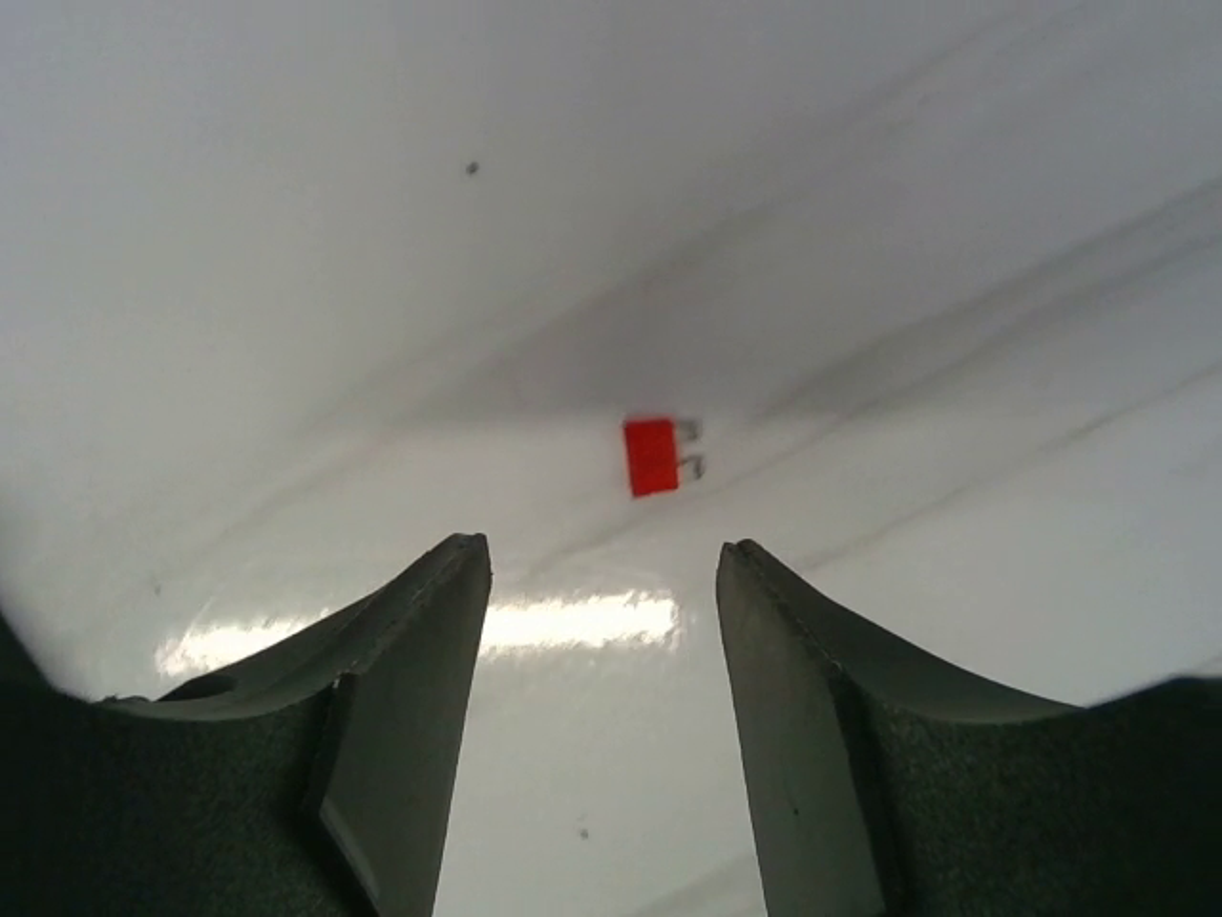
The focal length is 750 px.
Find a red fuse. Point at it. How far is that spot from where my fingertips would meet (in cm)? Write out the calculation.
Where the fingertips would meet: pixel (588, 554), depth ≈ 14.9 cm
Red fuse: pixel (652, 438), depth ≈ 18.2 cm
Ahead = object depth − fingertip depth = 18.2 − 14.9 = 3.3 cm
Right of the fingertips ≈ 1.4 cm
Down from the fingertips ≈ -2.4 cm
Straight-line distance = √(ahead² + right² + down²) = √(3.3² + 1.4² + (-2.4)²) = 4.3 cm
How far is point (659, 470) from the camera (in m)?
0.18
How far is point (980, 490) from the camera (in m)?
0.19
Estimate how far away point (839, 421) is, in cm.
18.2
